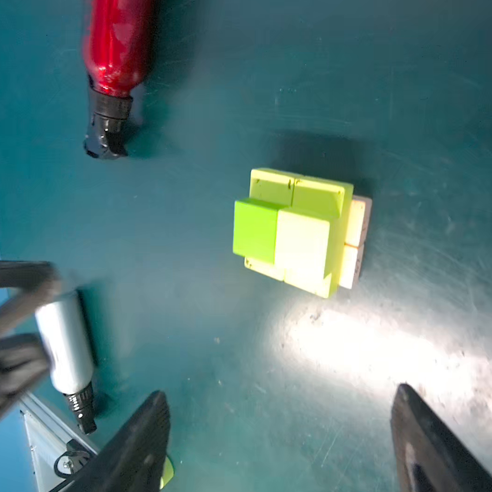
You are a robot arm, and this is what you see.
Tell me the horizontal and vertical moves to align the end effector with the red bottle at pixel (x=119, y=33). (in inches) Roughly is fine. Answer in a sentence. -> That's 4 in left and 4 in up.
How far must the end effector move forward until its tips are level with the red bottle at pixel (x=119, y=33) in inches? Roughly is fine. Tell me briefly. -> 8 in along the approach axis.
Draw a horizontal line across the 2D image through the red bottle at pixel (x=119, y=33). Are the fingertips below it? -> Yes.
